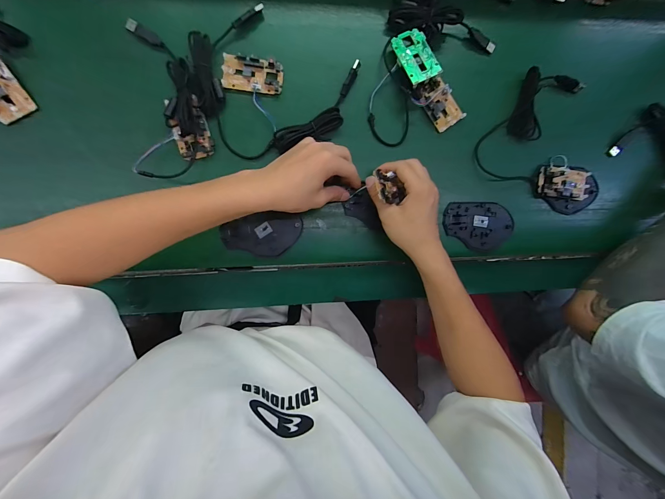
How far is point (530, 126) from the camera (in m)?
0.429
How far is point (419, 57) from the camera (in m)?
0.398
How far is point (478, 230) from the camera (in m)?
0.431
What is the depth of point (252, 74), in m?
0.383
